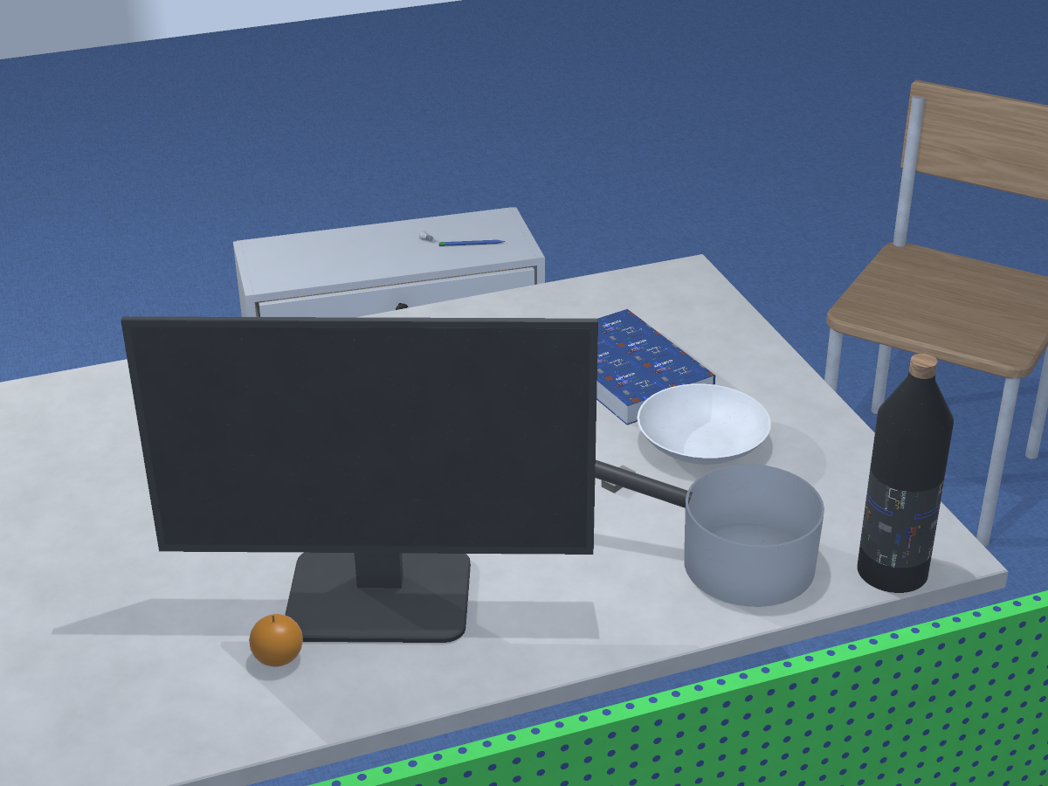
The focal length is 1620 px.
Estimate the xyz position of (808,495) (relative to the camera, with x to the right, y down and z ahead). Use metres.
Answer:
(0.357, 0.129, 2.031)

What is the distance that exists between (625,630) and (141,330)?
669 millimetres

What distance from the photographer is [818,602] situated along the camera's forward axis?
6.502 ft

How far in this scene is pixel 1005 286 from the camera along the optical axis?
11.599 feet

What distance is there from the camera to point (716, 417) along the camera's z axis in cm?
230.9

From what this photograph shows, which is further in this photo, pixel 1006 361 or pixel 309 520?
pixel 1006 361

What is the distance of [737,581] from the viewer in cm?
195.7

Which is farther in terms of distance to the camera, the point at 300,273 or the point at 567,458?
the point at 300,273

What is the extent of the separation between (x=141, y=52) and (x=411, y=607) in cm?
450.1

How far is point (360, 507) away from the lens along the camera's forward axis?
1.92m

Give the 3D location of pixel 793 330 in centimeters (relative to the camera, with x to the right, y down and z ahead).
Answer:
(71.4, -16.5, 427.9)

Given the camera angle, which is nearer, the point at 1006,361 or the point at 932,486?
the point at 932,486

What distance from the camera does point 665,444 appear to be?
2.26m

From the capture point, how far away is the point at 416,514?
6.298 ft

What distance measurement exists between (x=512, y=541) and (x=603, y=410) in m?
0.45

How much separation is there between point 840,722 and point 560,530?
48.5 cm

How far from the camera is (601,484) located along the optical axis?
2.18m

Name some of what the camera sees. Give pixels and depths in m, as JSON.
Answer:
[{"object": "bottle", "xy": [906, 482], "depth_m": 1.905}, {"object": "pot", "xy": [742, 519], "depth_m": 2.105}]
